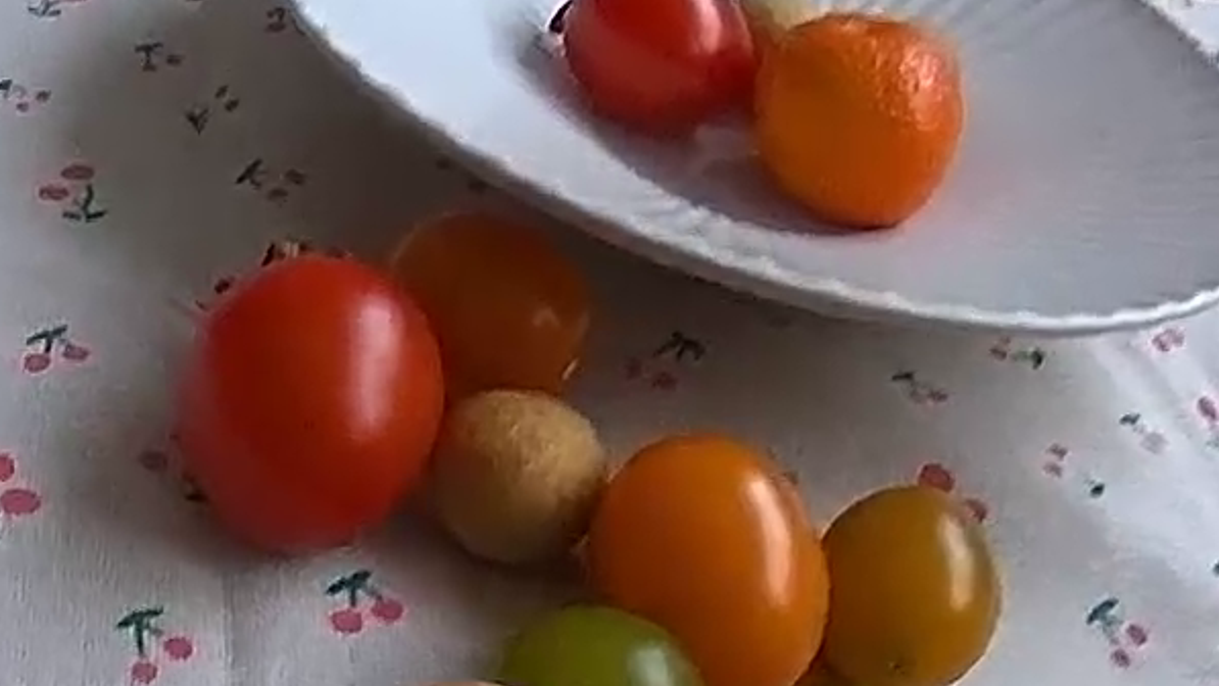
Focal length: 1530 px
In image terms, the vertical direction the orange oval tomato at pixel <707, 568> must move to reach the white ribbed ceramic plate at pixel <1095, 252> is up.
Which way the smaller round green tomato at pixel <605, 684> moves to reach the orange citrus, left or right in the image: right.
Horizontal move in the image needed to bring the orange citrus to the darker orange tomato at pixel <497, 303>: left.
